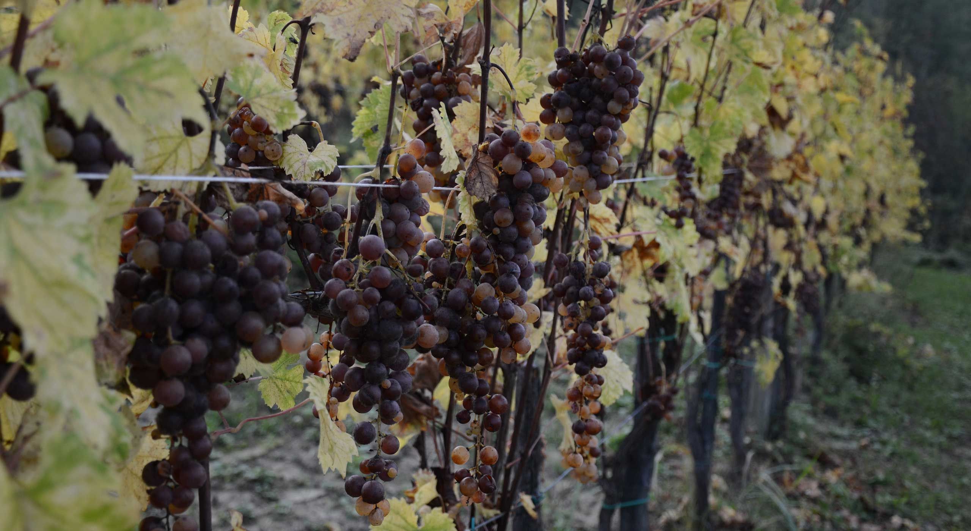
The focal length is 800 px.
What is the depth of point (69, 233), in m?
0.32
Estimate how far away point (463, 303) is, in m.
0.52
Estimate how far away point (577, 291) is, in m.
0.70
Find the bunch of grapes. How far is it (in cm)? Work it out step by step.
Pixel: (373, 357)
Edge pixels: (370, 235), (376, 523)
Apparent span = √((376 − 370)² + (523 − 235)²) = 288 px
True span ≈ 17.4 cm
Distance from the camera = focal length × true span ÷ apparent span = 800 × 17.4 ÷ 288 = 48.3 cm
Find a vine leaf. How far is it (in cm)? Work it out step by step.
Pixel: (330, 434)
Edge pixels: (314, 376), (344, 476)
Apparent span = √((344 − 314)² + (476 − 376)²) = 104 px
True span ≈ 7.2 cm
Distance from the camera = focal length × true span ÷ apparent span = 800 × 7.2 ÷ 104 = 55.4 cm
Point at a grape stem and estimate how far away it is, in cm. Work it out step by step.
Pixel: (377, 169)
Edge pixels: (352, 256), (398, 72)
Apparent span = √((398 − 352)² + (256 − 72)²) = 190 px
True span ≈ 12.2 cm
Distance from the camera = focal length × true span ÷ apparent span = 800 × 12.2 ÷ 190 = 51.4 cm
